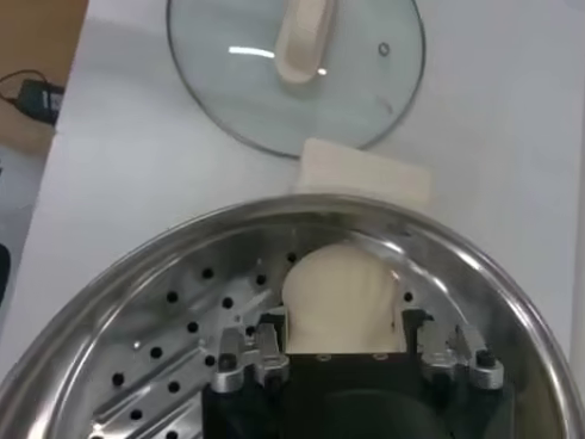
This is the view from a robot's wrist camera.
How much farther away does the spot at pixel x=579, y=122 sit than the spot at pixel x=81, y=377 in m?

0.258

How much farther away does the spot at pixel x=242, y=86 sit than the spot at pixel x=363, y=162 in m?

0.200

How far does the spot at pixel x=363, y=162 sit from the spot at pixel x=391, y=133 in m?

0.236

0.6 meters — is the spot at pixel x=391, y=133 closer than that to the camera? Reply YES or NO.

YES

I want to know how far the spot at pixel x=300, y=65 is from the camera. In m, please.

0.392

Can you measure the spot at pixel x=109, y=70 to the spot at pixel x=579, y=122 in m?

0.560

